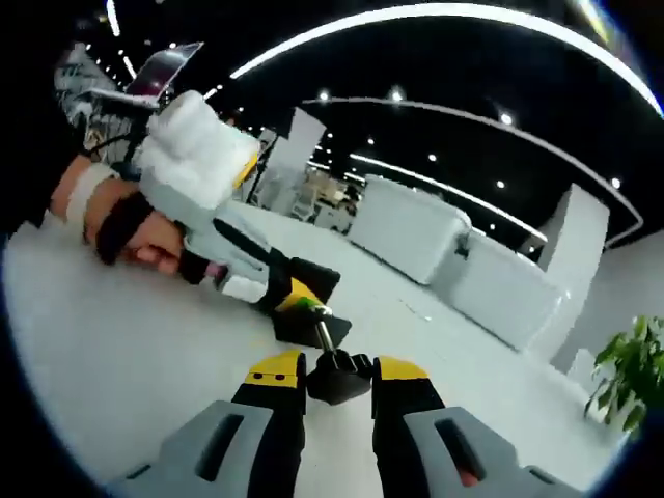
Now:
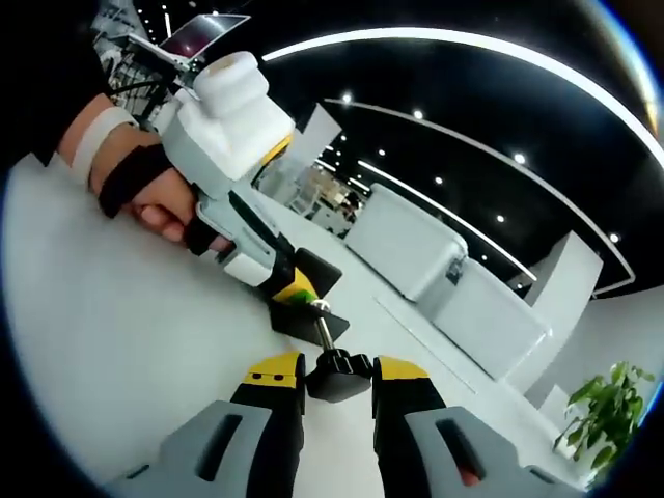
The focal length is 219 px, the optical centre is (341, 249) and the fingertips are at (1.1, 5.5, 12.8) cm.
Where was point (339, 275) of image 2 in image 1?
[338, 277]
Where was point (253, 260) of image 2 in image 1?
[248, 279]
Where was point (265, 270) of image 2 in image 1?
[260, 286]
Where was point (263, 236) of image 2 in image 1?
[254, 254]
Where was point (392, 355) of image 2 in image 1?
[394, 354]
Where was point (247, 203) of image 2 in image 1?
[234, 226]
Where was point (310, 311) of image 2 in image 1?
[311, 317]
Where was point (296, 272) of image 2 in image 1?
[292, 282]
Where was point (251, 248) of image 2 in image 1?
[243, 268]
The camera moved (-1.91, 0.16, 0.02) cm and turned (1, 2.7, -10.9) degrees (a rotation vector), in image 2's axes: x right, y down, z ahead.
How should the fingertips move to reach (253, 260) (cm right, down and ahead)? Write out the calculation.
Match in image 1: (248, 279)
Lens distortion: too large to triangulate
Estimated depth ≈ 13.3 cm
Right of the camera ≈ -5.7 cm
Down from the camera ≈ 0.7 cm
Offset = (right, down, depth) − fingertips = (-5.7, 0.7, 13.3) − (1.1, 5.5, 12.8) = (-6.8, -4.8, 0.5) cm
Between the fingers? no
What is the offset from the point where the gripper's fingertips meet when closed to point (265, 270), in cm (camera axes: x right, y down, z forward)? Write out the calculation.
Match in image 1: (260, 286)
Lens distortion: too large to triangulate
Estimated depth ≈ 14.2 cm
Right of the camera ≈ -5.2 cm
Down from the camera ≈ 1.4 cm
Offset = (right, down, depth) − fingertips = (-5.2, 1.4, 14.2) − (1.1, 5.5, 12.8) = (-6.3, -4.1, 1.4) cm
Between the fingers? no
